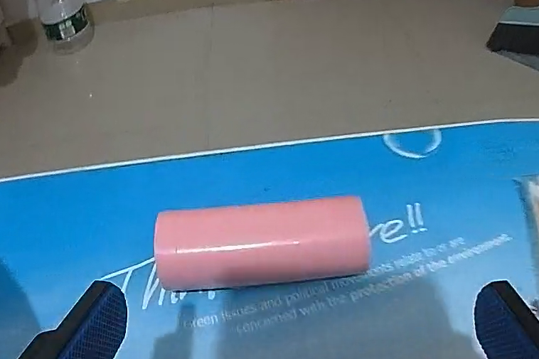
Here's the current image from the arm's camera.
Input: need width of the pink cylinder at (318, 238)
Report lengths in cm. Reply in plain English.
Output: The pink cylinder at (318, 238) is roughly 3 cm across.
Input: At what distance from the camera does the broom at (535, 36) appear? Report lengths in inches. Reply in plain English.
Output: The depth of the broom at (535, 36) is 46 in.
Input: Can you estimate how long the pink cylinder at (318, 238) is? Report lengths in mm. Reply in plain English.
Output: Judging from the image, the pink cylinder at (318, 238) is about 86 mm long.
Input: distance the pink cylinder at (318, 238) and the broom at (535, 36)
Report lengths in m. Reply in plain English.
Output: A straight line from the pink cylinder at (318, 238) to the broom at (535, 36) would be 1.30 m long.
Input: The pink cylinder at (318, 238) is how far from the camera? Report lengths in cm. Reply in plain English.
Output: The pink cylinder at (318, 238) is at a depth of 17 cm.
